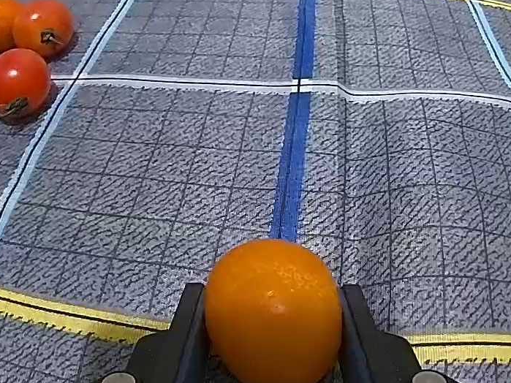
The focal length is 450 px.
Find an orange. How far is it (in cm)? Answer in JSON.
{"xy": [274, 315], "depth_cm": 9.5}
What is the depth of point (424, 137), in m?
0.168
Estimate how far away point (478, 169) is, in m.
0.159
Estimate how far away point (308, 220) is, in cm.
14.6
